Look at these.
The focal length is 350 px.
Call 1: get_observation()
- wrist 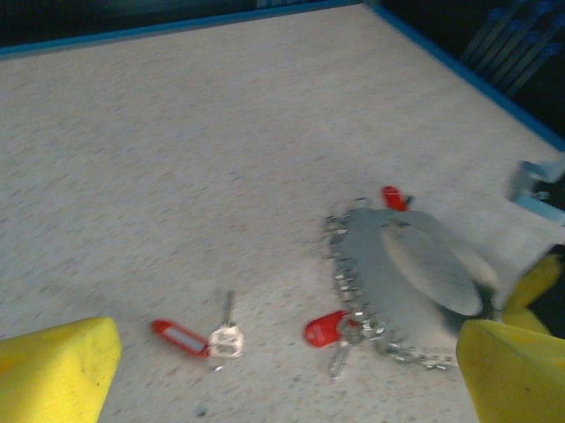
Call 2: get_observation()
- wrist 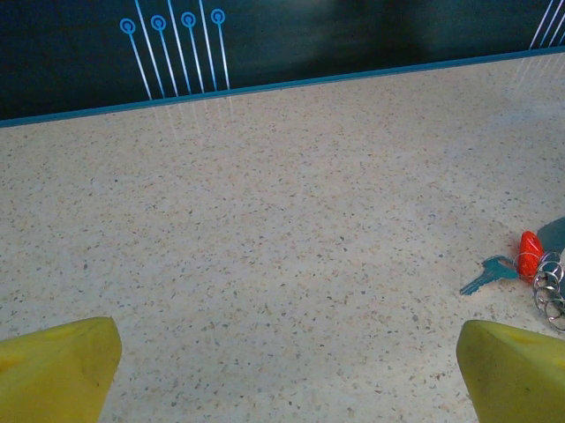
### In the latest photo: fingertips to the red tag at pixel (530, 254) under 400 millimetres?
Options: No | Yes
Yes

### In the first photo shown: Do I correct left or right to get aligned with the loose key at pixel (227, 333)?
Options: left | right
left

